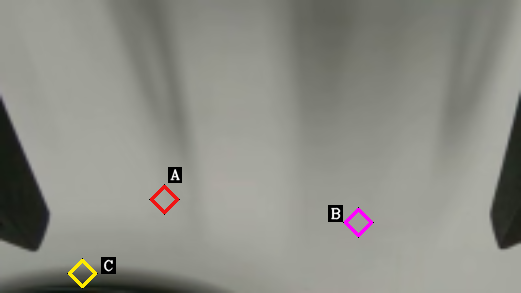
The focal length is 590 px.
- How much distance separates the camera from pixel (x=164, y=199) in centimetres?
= 25.3
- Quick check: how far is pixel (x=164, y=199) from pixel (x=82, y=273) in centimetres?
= 6.6
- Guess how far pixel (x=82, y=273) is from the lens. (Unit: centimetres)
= 28.5
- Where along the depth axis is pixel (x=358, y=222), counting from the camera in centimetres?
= 26.4
